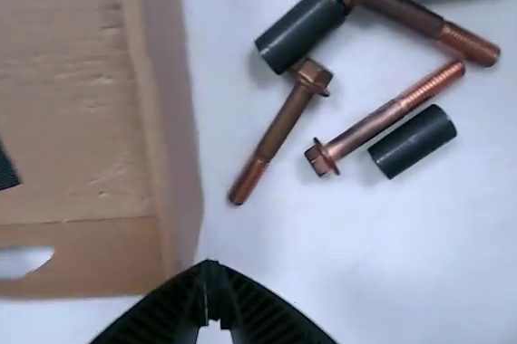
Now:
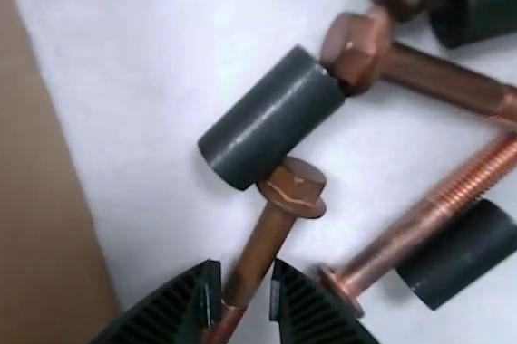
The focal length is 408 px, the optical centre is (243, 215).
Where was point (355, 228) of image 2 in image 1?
[347, 119]
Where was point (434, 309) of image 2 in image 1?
[390, 178]
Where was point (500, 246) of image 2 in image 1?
[437, 134]
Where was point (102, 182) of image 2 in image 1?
[193, 61]
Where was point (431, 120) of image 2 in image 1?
[403, 47]
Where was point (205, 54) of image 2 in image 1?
out of view
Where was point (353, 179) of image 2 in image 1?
[349, 82]
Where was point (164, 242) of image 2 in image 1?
[222, 109]
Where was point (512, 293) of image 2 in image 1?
[457, 191]
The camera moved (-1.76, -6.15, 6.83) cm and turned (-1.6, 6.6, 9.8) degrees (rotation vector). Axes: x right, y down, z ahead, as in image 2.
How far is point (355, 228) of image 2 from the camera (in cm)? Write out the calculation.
Match in image 1: (347, 119)
Lens distortion: small
Without the rotation = (347, 119) rotated by (1.6, -6.6, -9.8) degrees = (281, 97)
Disparity in y = 97 - 228 = -131 px
Pixels from centre = 97 - 215 = -118 px
Depth = (focal length * move down - pixels from centre * move ahead) / disparity = (408 * (-6.15) - (-118) * 6.83) / (-131) = (-2509.2 - (-805.94)) / (-131) = -1703.26 / (-131) = 13.0 cm
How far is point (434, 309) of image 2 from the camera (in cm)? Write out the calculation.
Match in image 1: (390, 178)
Lens distortion: small
Without the rotation = (390, 178) rotated by (1.6, -6.6, -9.8) degrees = (330, 148)
Disparity in y = 148 - 309 = -161 px
Pixels from centre = 148 - 215 = -67 px
Depth = (focal length * move down - pixels from centre * move ahead) / disparity = (408 * (-6.15) - (-67) * 6.83) / (-161) = (-2509.2 - (-457.61)) / (-161) = -2051.59 / (-161) = 12.7 cm
